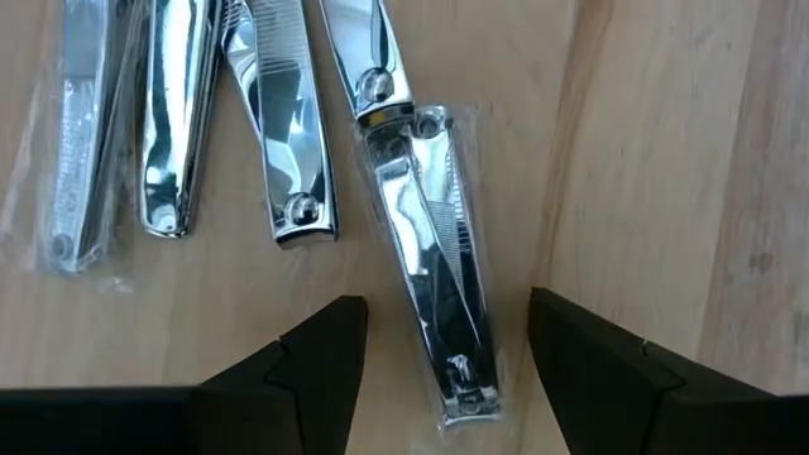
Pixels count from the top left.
Aligning the claw with the wrapped nail clipper at x=430, y=264 in the gripper's own frame takes 0.5 centimeters to the left and 1.3 centimeters up.
The distance from the camera to the wrapped nail clipper at x=430, y=264 is 10.1 centimeters.
